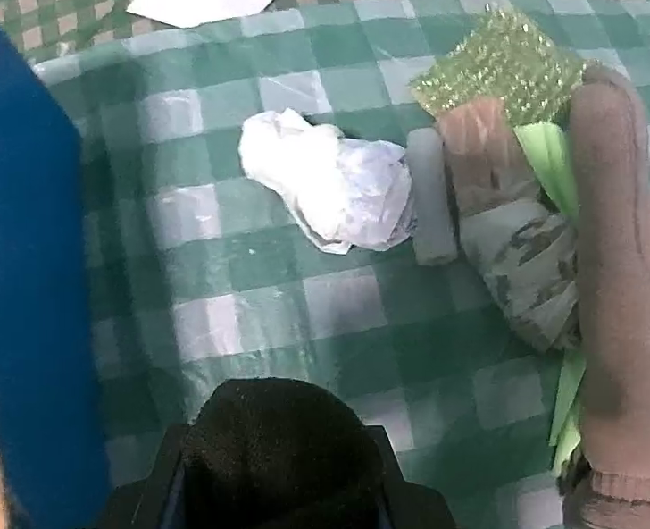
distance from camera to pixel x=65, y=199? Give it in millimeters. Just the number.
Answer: 241
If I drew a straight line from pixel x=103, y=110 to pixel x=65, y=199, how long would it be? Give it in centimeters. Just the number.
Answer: 6.9
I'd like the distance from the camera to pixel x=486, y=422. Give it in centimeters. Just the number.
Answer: 25.2
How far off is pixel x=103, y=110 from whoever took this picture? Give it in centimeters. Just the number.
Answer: 28.1
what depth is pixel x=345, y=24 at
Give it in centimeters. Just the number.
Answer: 30.4
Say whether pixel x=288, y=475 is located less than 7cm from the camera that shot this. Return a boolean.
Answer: false
